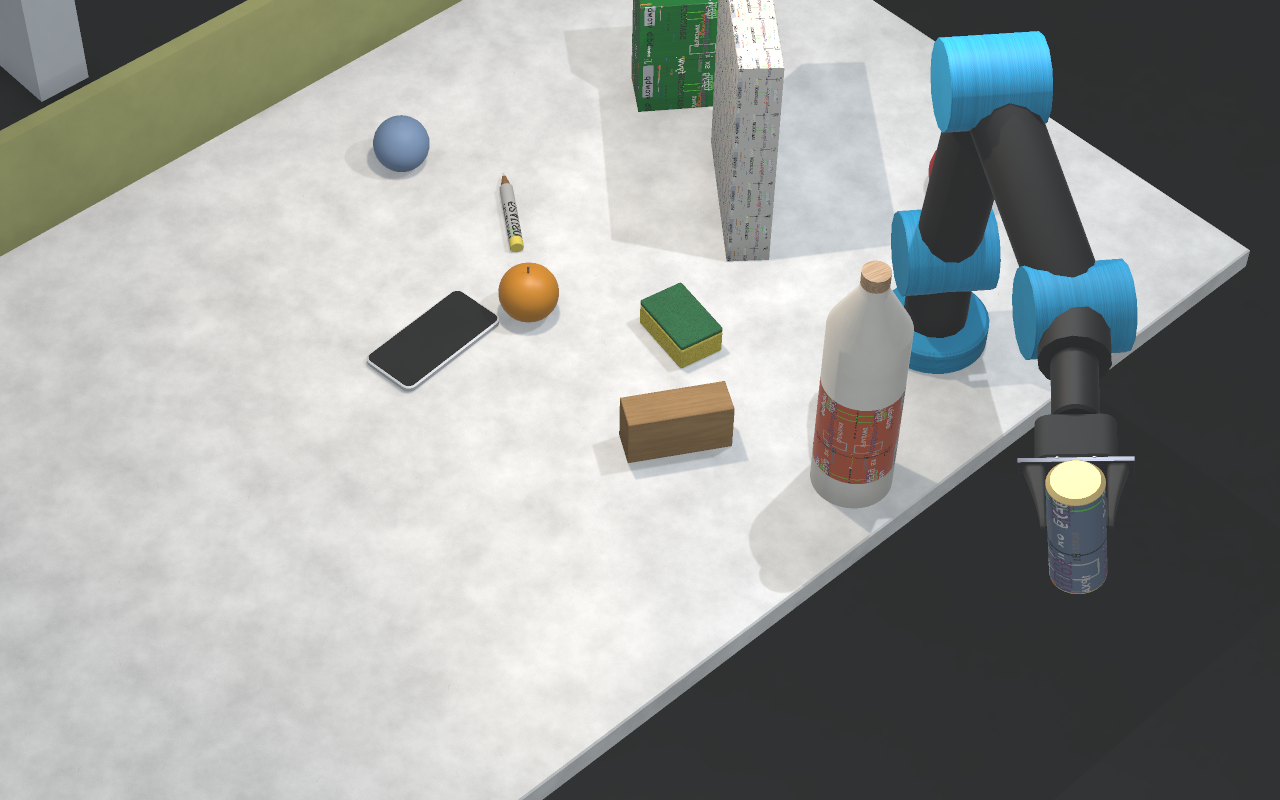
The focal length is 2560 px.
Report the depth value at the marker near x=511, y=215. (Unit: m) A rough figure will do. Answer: About 3.0 m.
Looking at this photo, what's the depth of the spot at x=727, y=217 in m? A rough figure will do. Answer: About 2.9 m.
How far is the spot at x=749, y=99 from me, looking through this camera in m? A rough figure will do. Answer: About 2.8 m.
